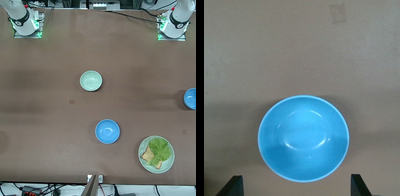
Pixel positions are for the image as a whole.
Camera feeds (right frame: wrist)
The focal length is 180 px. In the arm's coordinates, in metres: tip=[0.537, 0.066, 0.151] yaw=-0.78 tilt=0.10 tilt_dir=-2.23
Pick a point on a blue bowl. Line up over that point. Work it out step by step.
Blue bowl: at (303, 145)
Spot straight below the gripper: (302, 129)
Offset right in the image: about 0.003 m
Offset up in the image: about -0.030 m
Image right, in the arm's axes = (cos(yaw), sin(yaw)) = (cos(-0.78), sin(-0.78)) = (0.711, -0.703)
Image up, in the arm's axes = (-sin(yaw), cos(yaw)) = (0.703, 0.711)
Move = offset right * image right + offset up * image up = 0.003 * (0.711, -0.703) + (-0.030) * (0.703, 0.711) = (-0.019, -0.023) m
Goal = tip + move = (0.537, 0.066) + (-0.019, -0.023) = (0.518, 0.043) m
Length of the move = sqrt((-0.019)^2 + (-0.023)^2) = 0.030 m
Lined up to begin with (within 0.02 m)? 0.030 >= 0.02, so no
